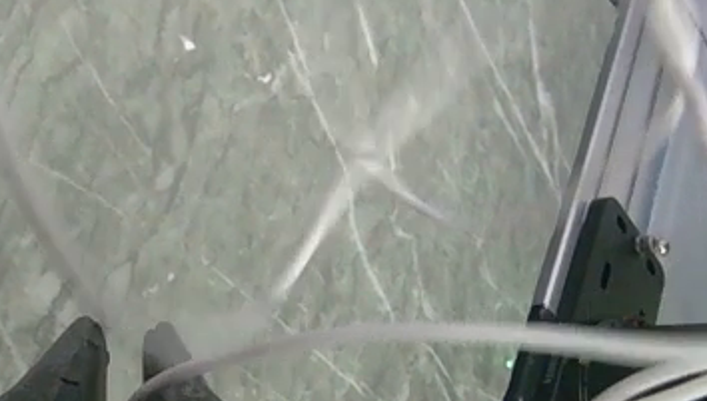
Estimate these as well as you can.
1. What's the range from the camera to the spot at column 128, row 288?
9.9 in
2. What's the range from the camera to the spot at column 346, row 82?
13.7 in
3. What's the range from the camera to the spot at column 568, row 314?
17.1 in
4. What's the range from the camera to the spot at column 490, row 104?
16.7 in
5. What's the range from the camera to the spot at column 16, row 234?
8.9 in
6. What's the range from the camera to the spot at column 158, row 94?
10.8 in
